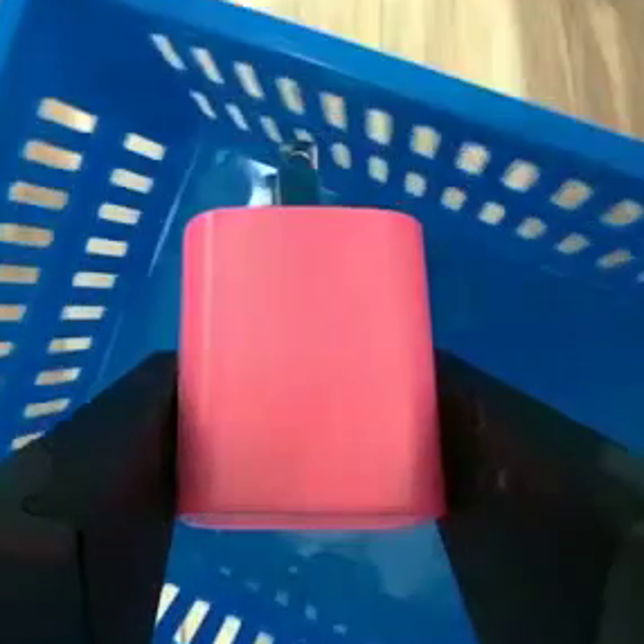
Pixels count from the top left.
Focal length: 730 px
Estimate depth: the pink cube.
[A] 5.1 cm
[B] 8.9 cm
B
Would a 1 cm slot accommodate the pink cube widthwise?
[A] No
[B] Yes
A
